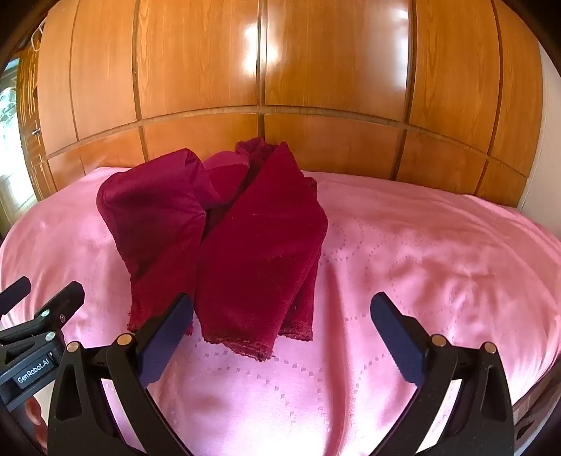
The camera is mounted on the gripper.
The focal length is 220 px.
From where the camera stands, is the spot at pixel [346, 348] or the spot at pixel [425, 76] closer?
Between the spot at pixel [346, 348] and the spot at pixel [425, 76], the lens is nearest to the spot at pixel [346, 348].

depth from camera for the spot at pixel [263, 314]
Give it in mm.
In this image, the depth of the spot at pixel [263, 314] is roughly 148 mm.

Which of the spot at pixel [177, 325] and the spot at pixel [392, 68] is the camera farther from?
In terms of distance to the camera, between the spot at pixel [177, 325] and the spot at pixel [392, 68] the larger belongs to the spot at pixel [392, 68].

